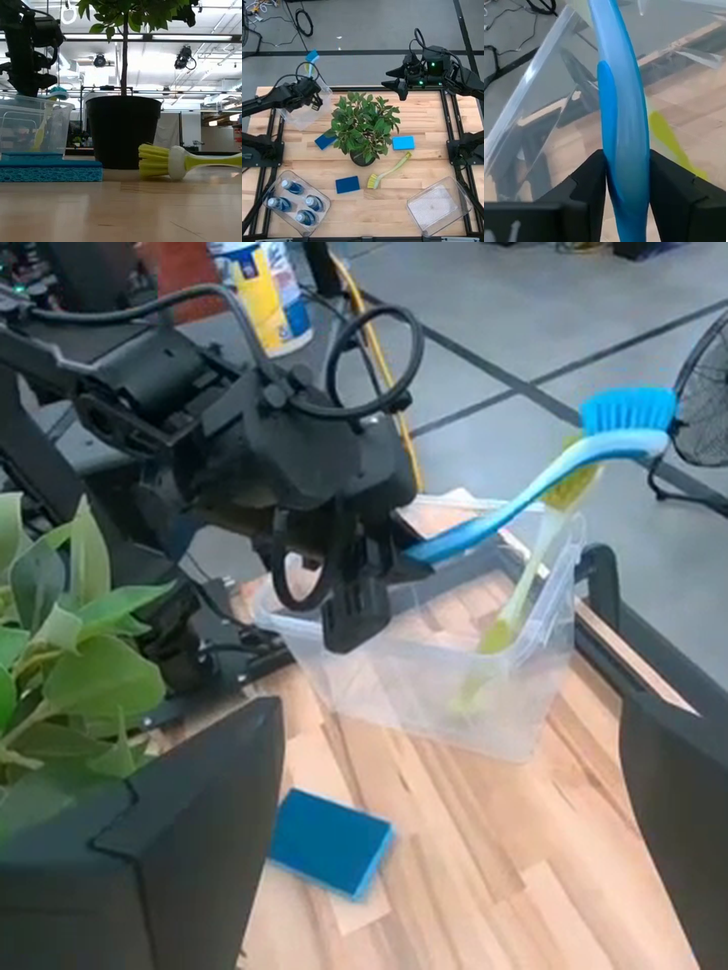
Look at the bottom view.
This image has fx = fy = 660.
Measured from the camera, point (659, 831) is 9.0 centimeters away.
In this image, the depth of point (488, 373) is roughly 308.1 centimeters.
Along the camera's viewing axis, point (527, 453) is 249.2 centimeters out.
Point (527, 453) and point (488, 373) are 78.1 centimeters apart.
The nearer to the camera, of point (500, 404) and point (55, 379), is point (55, 379).
